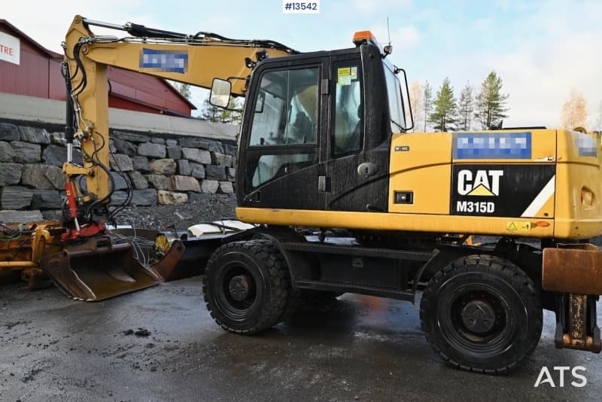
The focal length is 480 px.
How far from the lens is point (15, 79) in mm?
15156

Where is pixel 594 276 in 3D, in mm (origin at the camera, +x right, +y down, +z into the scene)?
(2127, 548, 3488)

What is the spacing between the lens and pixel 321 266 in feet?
15.3

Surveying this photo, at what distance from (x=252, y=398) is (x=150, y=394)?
724 mm

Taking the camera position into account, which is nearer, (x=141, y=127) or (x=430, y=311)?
(x=430, y=311)

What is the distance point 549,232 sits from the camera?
3.65 m

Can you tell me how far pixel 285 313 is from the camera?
15.6 ft

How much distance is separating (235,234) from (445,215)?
2.26m

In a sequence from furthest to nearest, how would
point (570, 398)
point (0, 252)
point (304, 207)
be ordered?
1. point (0, 252)
2. point (304, 207)
3. point (570, 398)

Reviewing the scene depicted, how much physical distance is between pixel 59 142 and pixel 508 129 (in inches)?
395

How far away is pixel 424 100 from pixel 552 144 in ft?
97.5

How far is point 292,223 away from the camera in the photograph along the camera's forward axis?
4594 mm

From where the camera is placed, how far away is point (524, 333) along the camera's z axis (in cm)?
363

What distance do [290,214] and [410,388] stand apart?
1.86 metres

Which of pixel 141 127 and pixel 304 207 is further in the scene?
pixel 141 127

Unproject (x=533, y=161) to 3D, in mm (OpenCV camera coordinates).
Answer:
(1790, -304, 3703)

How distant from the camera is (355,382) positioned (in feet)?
11.9

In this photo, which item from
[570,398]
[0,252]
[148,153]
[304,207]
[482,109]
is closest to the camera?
[570,398]

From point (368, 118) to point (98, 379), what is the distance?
9.91 feet

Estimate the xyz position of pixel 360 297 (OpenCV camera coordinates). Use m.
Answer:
(0.79, 1.28, 6.37)

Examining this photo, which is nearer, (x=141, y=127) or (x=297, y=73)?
(x=297, y=73)

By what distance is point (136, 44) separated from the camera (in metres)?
5.98

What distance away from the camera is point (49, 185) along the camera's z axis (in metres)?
10.5
